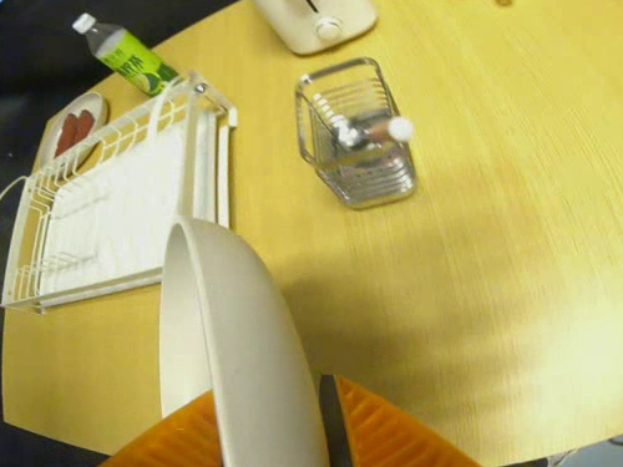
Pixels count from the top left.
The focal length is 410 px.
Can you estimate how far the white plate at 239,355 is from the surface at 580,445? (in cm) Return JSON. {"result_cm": 27.9}
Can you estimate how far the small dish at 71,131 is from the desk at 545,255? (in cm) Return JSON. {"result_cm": 76.8}
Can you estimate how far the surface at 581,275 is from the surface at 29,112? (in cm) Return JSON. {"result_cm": 110.9}
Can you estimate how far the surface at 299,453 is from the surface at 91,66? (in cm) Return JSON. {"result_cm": 92.6}
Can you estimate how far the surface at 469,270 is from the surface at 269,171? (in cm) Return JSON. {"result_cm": 23.1}
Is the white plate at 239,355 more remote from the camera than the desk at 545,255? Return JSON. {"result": false}
